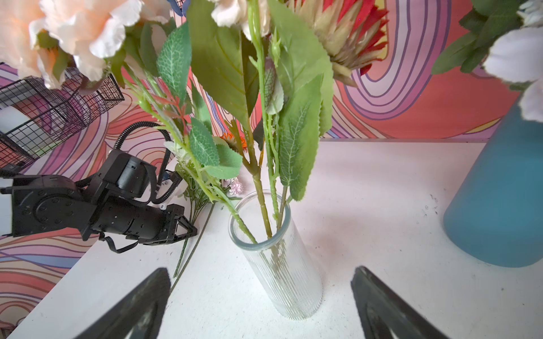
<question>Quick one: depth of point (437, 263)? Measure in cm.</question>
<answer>approx. 28.1 cm</answer>
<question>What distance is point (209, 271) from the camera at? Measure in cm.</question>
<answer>approx. 38.9 cm</answer>
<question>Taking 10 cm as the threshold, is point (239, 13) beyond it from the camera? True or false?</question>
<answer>true</answer>
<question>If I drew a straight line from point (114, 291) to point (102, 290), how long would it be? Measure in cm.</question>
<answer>approx. 3.9 cm</answer>
